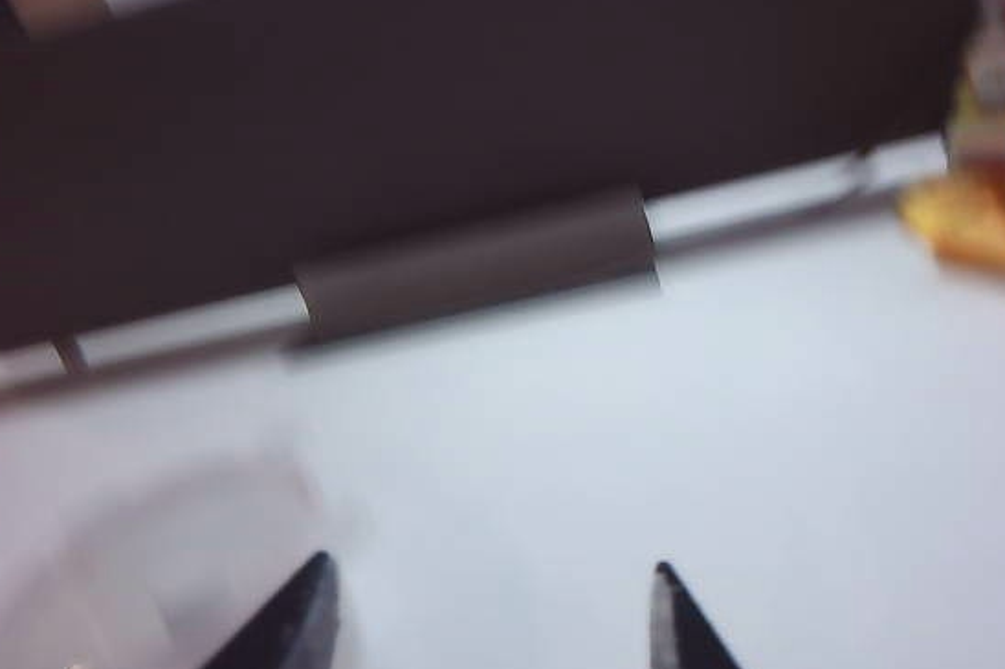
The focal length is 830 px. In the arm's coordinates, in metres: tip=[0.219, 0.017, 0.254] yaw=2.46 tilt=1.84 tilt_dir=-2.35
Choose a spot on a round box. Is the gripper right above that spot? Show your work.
Round box: at (136, 574)
Where the gripper would land: below the picture
Error right in the picture ≈ -0.282 m
Error up in the picture ≈ 0.298 m
Picture right, in the arm's axes = (cos(yaw), sin(yaw)) = (cos(2.46), sin(2.46)) = (-0.777, 0.630)
Picture up, in the arm's axes = (-sin(yaw), cos(yaw)) = (-0.630, -0.777)
Move = error right × picture right + error up × picture up = -0.282 × (-0.777, 0.630) + 0.298 × (-0.630, -0.777) = (0.031, -0.409) m
Target = tip + move = (0.219, 0.017) + (0.031, -0.409) = (0.250, -0.392) m
Length of the move = √(0.031² + (-0.409)²) = 0.410 m
Lined up (within 0.02 m)? 0.410 ≥ 0.02, so no
